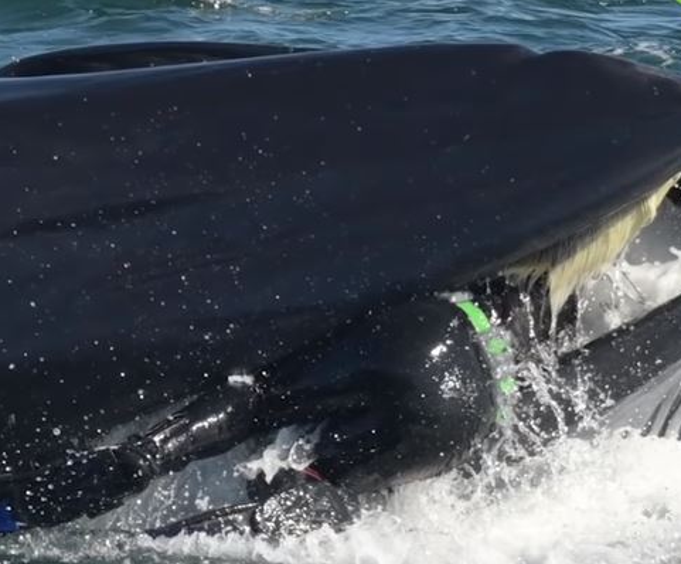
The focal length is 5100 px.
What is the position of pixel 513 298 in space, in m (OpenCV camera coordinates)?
(0.49, 0.05, 14.46)

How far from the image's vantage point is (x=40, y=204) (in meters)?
14.2

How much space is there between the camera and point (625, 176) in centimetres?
1421

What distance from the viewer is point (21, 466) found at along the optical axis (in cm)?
1418

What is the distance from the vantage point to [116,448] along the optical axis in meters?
14.1

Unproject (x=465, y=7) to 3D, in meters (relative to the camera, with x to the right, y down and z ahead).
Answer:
(0.97, -2.13, 39.59)

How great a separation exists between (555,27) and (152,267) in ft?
80.3

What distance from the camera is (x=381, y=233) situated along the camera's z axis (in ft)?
46.2

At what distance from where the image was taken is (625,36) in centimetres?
3832

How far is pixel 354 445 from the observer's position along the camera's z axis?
14.1 m

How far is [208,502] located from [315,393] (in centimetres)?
77

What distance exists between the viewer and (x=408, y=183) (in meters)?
14.2

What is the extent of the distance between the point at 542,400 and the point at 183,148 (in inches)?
50.8

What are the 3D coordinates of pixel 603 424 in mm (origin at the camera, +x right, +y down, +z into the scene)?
(772, 417, 14964)

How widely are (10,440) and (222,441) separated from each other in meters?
0.59

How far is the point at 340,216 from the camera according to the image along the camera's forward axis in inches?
555

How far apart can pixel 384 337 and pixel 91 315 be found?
32.3 inches

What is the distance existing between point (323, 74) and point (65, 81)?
766mm
